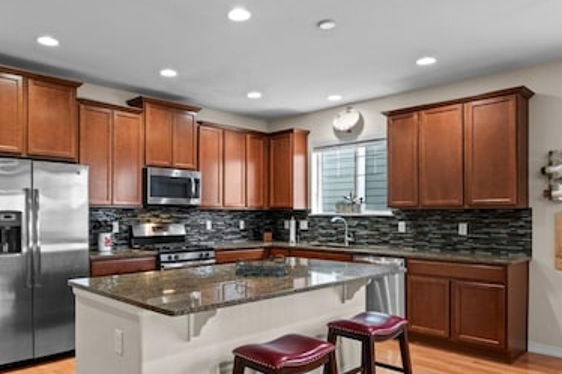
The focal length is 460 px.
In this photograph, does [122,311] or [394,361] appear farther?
[394,361]

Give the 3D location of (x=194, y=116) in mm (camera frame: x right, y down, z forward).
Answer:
(-1057, -842, 5543)

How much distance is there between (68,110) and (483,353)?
437cm

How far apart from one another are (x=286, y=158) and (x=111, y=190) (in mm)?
2477

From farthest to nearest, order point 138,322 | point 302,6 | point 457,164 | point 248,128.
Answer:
point 248,128
point 457,164
point 302,6
point 138,322

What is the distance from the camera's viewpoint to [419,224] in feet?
17.2

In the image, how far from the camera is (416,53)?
4.14m

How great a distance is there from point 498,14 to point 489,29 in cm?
27

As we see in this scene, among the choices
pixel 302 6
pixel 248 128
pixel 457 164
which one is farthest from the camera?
pixel 248 128

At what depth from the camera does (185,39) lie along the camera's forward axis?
3.67 m

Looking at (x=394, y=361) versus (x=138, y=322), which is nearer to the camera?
(x=138, y=322)

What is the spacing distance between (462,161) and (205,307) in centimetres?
350

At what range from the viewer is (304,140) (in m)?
6.37

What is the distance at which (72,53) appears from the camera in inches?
153

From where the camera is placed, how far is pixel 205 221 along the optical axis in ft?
19.7

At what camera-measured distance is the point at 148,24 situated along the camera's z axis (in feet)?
11.0

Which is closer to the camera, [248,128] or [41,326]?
[41,326]

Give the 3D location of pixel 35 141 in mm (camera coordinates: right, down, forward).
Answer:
(-2181, -398, 3922)

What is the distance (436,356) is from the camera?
13.8 ft

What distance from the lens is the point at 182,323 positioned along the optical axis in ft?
7.40

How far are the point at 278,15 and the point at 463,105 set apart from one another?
7.55 feet

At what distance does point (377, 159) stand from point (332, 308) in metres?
2.87

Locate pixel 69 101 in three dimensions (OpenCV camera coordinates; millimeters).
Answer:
(-1980, -797, 4192)
